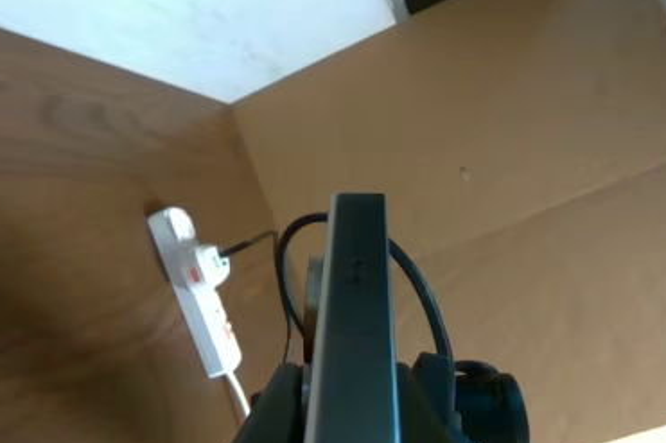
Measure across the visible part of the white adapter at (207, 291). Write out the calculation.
Physical span ~ 20.2 cm
Endpoints: (175, 209), (236, 364)
Apparent span = sqrt((236 - 175)**2 + (364 - 209)**2) = 167 px
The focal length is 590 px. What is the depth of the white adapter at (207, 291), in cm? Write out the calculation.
Depth = focal length * physical span / apparent span = 590 * 20.2 / 167 = 71.4 cm
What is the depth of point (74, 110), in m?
0.650
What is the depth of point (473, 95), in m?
1.006
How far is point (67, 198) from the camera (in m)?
0.575
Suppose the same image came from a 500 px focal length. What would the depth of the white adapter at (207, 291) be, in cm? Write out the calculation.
Depth = focal length * physical span / apparent span = 500 * 20.2 / 167 = 60.5 cm
